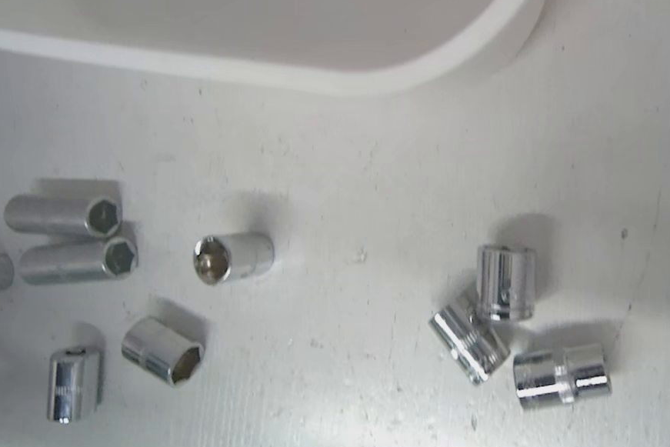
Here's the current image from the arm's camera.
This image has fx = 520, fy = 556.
The camera is separated from the short socket at pixel (507, 264) by 0.165 metres.
